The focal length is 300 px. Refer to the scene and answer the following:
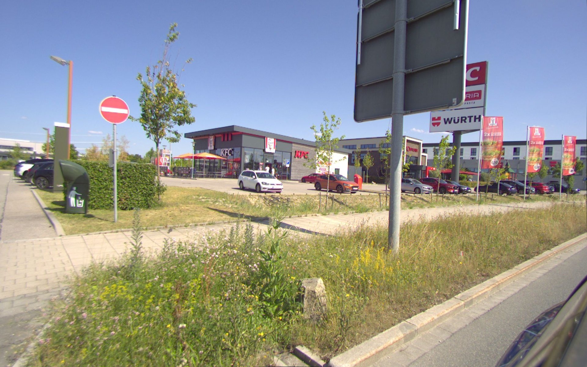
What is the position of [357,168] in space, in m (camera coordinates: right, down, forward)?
(10.76, -1.77, 47.85)

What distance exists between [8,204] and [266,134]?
108ft

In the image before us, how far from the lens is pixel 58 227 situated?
20.8 ft

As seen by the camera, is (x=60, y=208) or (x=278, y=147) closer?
(x=60, y=208)

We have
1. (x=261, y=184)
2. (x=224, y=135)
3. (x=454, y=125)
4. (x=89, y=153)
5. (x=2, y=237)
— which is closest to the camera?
(x=2, y=237)

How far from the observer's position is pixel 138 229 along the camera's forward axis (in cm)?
667

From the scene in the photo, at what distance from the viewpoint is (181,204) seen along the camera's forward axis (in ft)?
36.1

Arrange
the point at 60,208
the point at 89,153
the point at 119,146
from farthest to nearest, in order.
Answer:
the point at 119,146
the point at 89,153
the point at 60,208

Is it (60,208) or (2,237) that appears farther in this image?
(60,208)

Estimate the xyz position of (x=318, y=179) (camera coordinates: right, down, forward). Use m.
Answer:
(2.56, 0.00, 26.82)

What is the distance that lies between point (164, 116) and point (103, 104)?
4374mm

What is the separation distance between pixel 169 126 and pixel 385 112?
293 inches

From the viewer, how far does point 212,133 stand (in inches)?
1701

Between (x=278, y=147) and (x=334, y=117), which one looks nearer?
(x=334, y=117)

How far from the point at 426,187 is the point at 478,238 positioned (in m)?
22.7

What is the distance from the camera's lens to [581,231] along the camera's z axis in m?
8.81

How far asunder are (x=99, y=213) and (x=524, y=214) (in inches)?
536

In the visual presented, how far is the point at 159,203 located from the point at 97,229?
13.3ft

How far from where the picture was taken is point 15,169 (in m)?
23.3

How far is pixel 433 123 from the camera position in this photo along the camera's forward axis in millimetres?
52753

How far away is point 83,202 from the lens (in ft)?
26.7

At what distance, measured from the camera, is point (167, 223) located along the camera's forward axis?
7.13 meters

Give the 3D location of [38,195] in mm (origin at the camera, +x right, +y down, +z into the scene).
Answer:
(-9825, 594, 11874)
